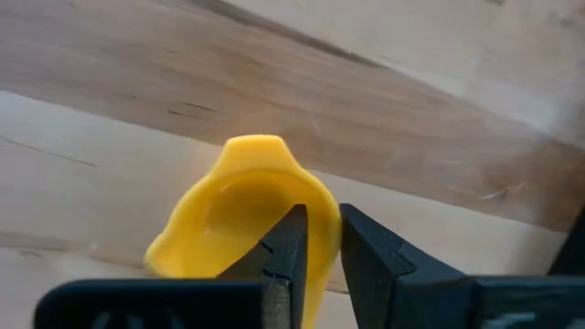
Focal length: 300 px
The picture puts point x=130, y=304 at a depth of 1.3 inches.
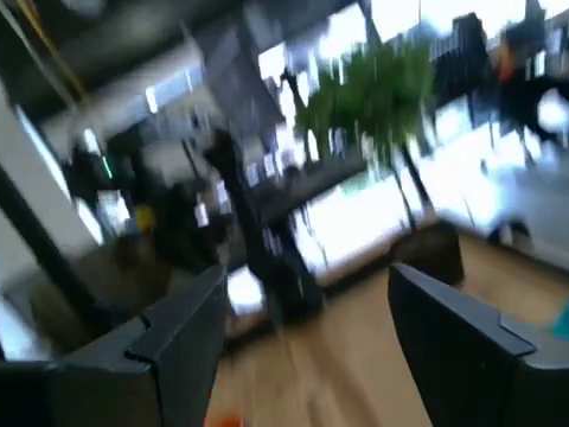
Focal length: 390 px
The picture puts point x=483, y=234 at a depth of 28.8 inches.
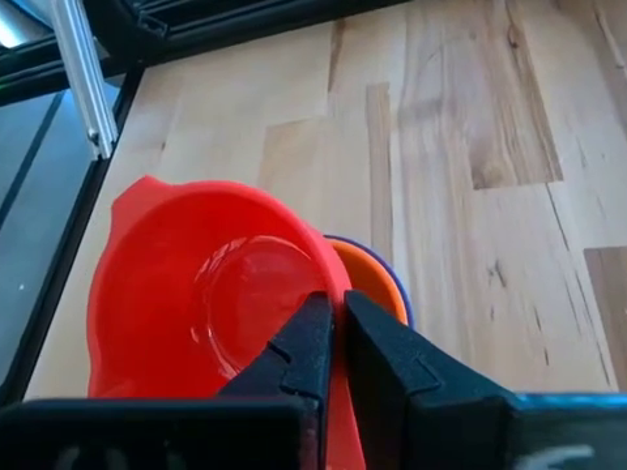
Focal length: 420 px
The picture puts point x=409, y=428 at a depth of 2.4 inches.
